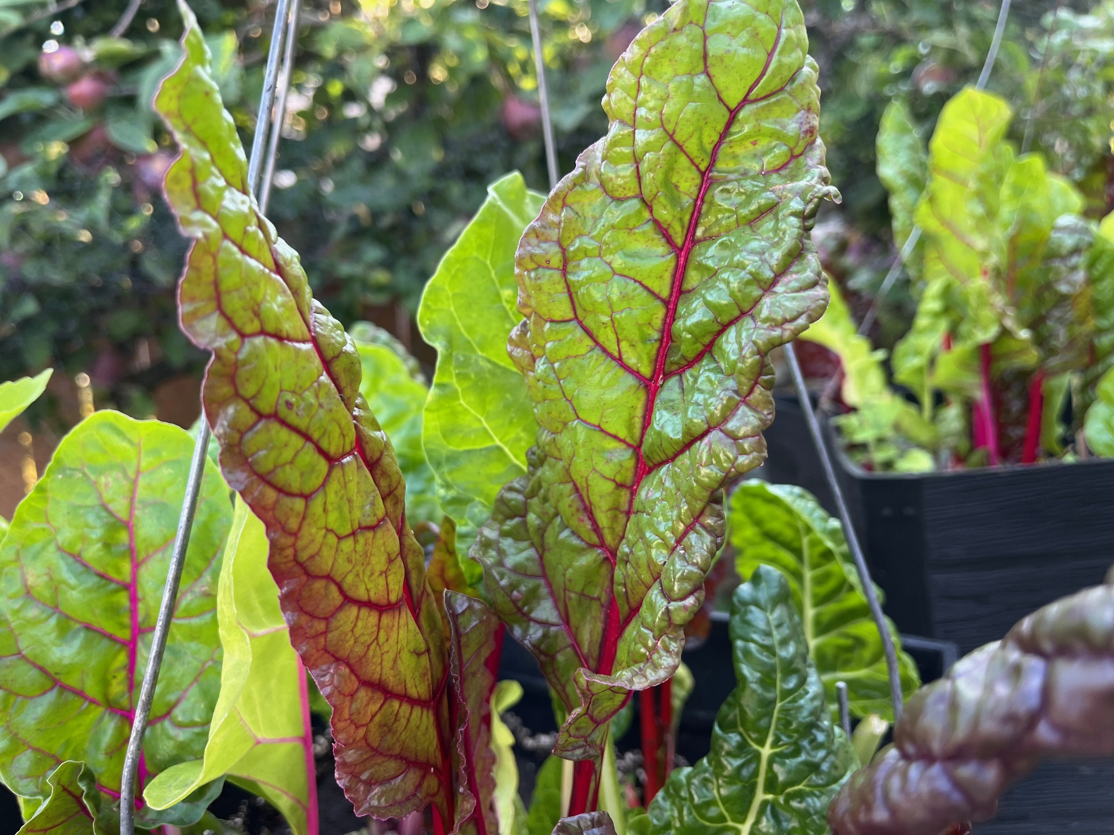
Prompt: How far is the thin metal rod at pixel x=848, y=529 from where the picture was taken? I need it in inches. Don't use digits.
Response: nineteen inches

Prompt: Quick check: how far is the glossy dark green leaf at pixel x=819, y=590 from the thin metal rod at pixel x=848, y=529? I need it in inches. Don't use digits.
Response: six inches

